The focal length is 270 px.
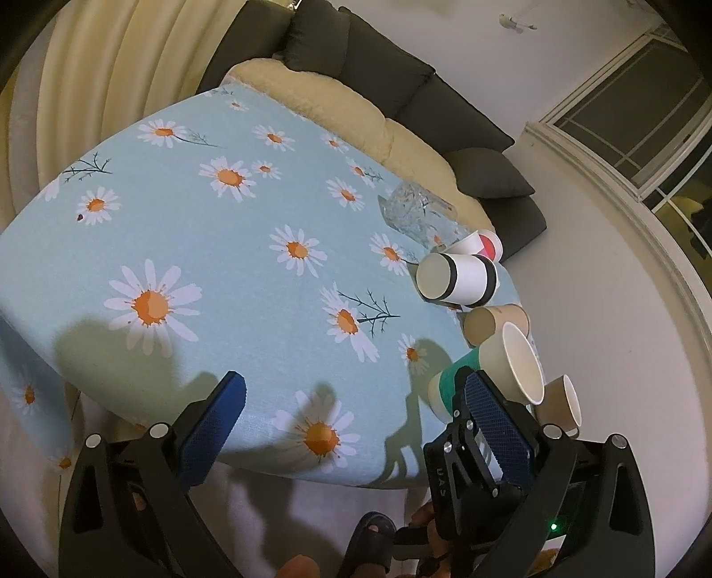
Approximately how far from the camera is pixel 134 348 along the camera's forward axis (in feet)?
0.37

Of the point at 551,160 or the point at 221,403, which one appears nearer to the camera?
the point at 221,403

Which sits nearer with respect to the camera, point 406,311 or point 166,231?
point 166,231

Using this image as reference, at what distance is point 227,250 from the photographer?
7.39 inches

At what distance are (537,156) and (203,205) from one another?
148.5cm

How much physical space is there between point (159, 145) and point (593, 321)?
3.463 ft

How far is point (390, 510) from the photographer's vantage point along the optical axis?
21.56 inches

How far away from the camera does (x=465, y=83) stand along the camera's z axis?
101.7cm

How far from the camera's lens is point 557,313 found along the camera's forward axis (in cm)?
75.5

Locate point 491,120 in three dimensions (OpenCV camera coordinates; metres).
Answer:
(0.736, -0.978, 1.152)

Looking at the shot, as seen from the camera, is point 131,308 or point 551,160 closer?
point 131,308

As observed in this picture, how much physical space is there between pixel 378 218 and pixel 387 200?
0.172 ft

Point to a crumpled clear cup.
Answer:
(413, 213)

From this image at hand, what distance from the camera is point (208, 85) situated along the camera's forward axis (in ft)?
1.79

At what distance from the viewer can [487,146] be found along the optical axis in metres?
1.08

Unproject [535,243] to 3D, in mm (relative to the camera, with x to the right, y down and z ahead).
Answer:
(718, -219, 933)

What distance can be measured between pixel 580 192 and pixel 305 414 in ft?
4.02

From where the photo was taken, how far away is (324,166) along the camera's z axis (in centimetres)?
35.4
